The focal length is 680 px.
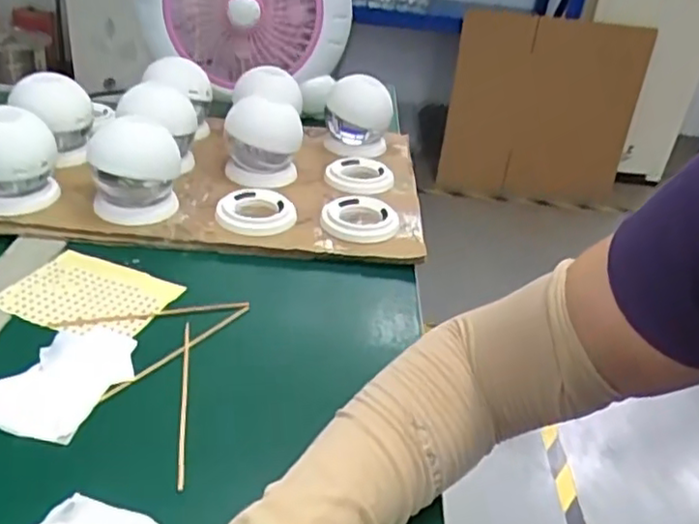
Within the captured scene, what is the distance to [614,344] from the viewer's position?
1.111ft

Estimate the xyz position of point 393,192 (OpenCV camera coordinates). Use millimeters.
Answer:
(47, -73, 711)

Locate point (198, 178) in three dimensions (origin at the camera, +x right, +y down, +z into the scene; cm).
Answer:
(-15.5, -8.6, 69.5)

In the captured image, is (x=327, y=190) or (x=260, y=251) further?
(x=327, y=190)

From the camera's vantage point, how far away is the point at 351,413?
35.6 centimetres

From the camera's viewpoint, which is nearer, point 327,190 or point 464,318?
point 464,318

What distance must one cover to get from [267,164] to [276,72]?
0.481 ft

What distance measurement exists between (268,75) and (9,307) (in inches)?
16.01

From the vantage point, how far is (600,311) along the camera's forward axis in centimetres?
33.8

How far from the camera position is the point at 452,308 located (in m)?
2.84

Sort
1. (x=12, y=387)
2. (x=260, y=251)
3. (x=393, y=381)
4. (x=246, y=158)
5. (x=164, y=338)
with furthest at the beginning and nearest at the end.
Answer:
(x=246, y=158) > (x=260, y=251) > (x=164, y=338) > (x=12, y=387) > (x=393, y=381)

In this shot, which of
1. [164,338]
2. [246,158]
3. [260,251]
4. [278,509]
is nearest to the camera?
[278,509]

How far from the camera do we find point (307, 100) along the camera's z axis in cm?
88.1

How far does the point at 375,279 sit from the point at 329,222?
2.88 inches

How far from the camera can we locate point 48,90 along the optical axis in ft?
2.20

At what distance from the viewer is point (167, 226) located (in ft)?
1.97

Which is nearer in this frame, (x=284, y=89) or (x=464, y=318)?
(x=464, y=318)

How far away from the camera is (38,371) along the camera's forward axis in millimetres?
437

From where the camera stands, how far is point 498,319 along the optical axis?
1.298 feet

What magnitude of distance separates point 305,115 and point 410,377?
0.60m

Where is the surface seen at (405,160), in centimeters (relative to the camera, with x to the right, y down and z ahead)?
(6.8, -12.3, 81.6)

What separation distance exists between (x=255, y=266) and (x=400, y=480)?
30.7cm

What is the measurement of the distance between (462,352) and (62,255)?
36.0 cm
